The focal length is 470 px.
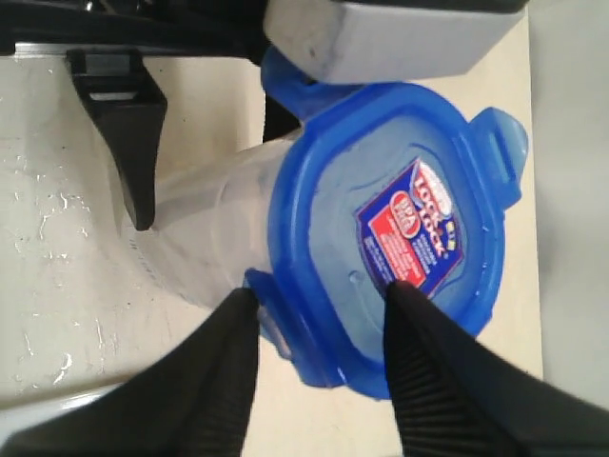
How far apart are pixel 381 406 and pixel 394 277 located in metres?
0.216

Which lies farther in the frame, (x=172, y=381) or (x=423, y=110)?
(x=423, y=110)

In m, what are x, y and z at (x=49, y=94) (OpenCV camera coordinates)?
(-0.112, -0.051, 0.209)

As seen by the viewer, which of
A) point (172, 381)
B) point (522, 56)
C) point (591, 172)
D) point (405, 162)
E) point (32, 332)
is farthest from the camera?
point (591, 172)

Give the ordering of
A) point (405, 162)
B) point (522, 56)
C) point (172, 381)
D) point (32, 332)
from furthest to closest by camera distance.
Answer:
point (522, 56) → point (32, 332) → point (405, 162) → point (172, 381)

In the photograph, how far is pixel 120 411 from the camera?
6.3 centimetres

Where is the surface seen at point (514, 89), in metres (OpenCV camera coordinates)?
(0.160, -0.092, 0.360)

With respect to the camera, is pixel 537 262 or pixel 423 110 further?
pixel 537 262

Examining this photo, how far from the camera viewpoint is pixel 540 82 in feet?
1.237

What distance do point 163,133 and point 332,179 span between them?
14.5cm

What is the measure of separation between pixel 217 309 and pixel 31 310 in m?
0.151

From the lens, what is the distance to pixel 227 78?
9.79 inches

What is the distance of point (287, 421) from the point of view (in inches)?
10.86

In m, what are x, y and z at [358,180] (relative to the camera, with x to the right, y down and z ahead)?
(0.014, -0.008, 0.119)

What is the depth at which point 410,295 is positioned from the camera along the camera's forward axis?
0.107 m

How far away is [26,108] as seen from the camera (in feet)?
0.672

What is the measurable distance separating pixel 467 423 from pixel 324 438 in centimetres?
25.2

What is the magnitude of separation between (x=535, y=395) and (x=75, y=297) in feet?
0.673

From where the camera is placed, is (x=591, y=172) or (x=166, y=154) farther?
(x=591, y=172)

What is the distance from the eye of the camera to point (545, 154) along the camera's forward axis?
1.264ft

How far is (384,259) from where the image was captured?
12.4 cm

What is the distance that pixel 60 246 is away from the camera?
0.701 feet

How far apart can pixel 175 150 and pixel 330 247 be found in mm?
147
